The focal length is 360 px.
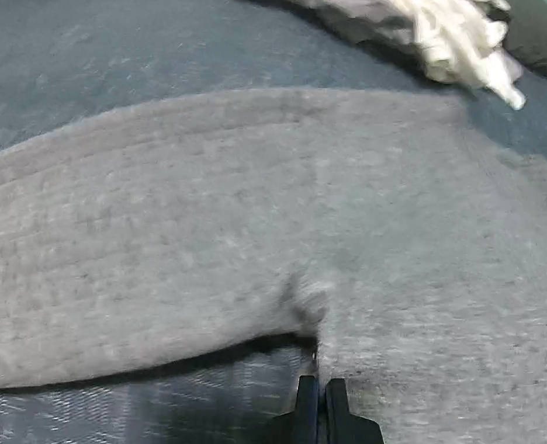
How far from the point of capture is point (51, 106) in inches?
9.62

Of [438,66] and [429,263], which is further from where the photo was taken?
[438,66]

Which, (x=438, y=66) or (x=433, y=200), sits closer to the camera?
(x=433, y=200)

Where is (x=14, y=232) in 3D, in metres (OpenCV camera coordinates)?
(-0.137, -0.002, 0.155)

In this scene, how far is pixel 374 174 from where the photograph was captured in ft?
0.774

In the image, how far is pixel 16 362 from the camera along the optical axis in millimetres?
121

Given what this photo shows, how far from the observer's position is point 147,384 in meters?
0.143

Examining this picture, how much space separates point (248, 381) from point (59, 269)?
10.4cm

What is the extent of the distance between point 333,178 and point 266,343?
0.375 feet

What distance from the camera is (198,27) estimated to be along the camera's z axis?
0.352m

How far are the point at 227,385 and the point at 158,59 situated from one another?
287 millimetres

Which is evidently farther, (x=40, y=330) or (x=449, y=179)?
(x=449, y=179)

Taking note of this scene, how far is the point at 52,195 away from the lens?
0.176m

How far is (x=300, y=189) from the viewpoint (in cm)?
21.3

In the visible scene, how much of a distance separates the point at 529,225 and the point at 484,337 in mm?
147

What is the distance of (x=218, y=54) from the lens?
319 millimetres

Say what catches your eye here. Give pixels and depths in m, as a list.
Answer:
- sweater (435,267): 0.191 m

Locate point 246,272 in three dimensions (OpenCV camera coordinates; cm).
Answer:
(-1.2, 2.3, 16.7)
